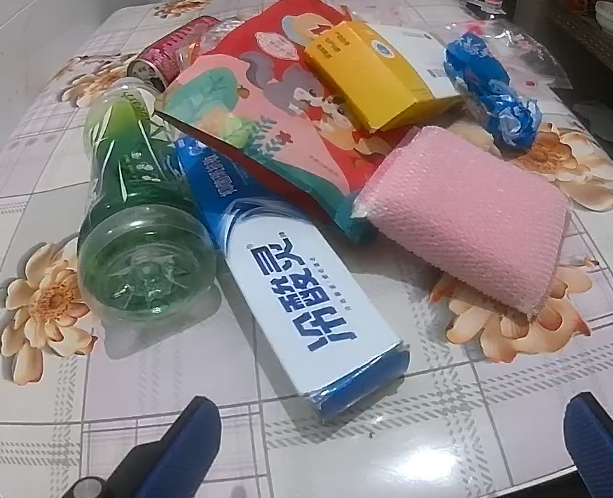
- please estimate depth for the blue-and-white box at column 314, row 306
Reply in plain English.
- That's 17.6 centimeters.
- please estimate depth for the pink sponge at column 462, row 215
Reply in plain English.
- That's 19.6 centimeters.
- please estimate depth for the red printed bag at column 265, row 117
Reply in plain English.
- That's 20.6 centimeters.
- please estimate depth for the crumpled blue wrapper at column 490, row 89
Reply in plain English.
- That's 26.1 centimeters.
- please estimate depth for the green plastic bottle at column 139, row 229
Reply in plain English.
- That's 18.0 centimeters.
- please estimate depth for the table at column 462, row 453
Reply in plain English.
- That's 15.8 centimeters.
